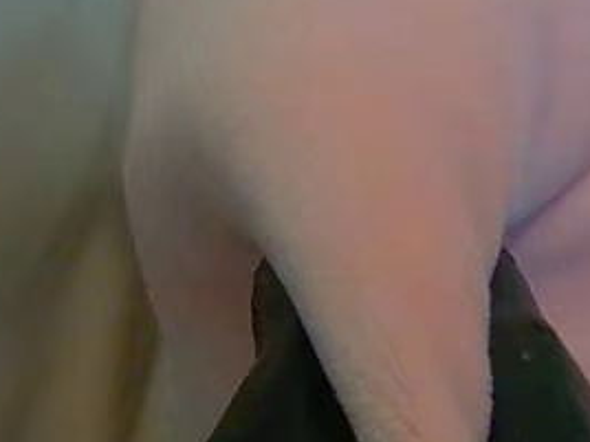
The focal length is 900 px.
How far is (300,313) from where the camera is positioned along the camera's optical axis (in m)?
0.063

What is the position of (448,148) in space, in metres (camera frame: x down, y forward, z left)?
(-0.006, 0.075, -0.013)

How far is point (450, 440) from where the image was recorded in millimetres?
59

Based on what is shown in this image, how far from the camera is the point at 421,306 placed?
0.206 feet

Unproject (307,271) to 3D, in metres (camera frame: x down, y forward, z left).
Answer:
(0.004, 0.064, -0.001)

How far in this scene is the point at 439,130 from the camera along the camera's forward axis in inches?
2.97

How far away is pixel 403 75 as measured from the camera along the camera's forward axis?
78 mm

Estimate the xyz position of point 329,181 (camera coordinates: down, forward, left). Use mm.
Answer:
(-3, 68, -3)

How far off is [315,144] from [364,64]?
0.011m

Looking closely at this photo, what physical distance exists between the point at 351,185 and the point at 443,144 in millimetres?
12

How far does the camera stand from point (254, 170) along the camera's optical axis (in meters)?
0.071

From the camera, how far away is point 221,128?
0.077 metres

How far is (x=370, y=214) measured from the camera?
0.216ft

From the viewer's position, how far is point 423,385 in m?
0.060
